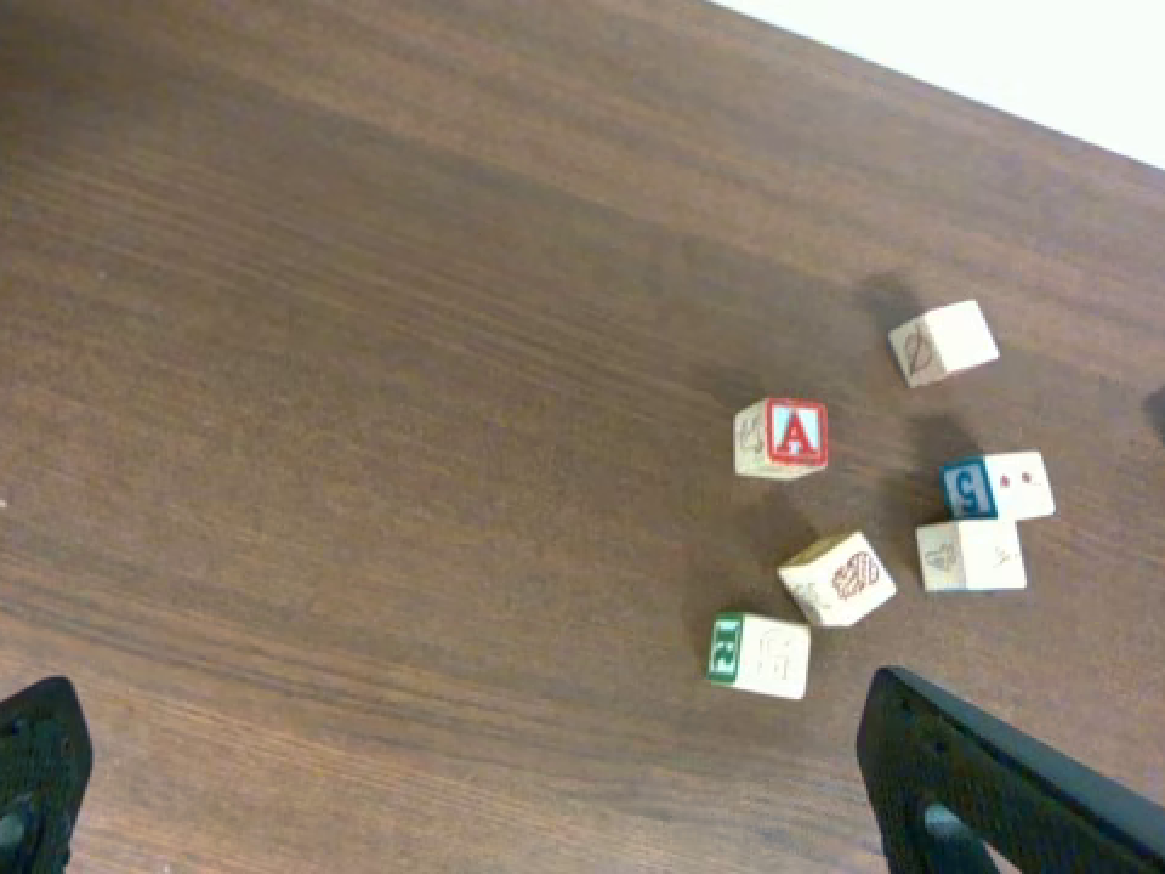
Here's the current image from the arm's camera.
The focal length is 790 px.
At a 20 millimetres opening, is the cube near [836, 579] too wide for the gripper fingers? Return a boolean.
true

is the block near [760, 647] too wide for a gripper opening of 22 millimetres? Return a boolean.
true

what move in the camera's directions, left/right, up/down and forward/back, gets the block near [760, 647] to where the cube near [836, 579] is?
37 millimetres right, 26 millimetres up and 13 millimetres forward

